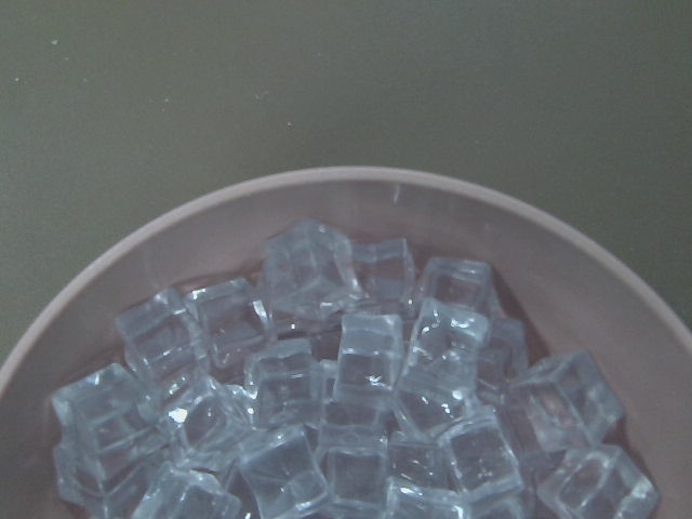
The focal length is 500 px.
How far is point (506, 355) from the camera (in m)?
0.166
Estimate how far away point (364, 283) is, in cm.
16.2
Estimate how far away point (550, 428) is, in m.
0.159
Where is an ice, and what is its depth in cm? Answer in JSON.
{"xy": [597, 481], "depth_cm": 15.3}
